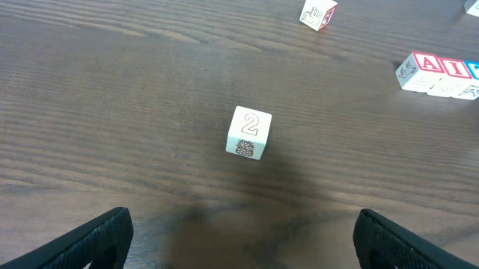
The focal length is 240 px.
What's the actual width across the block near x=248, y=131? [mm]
about 29 millimeters

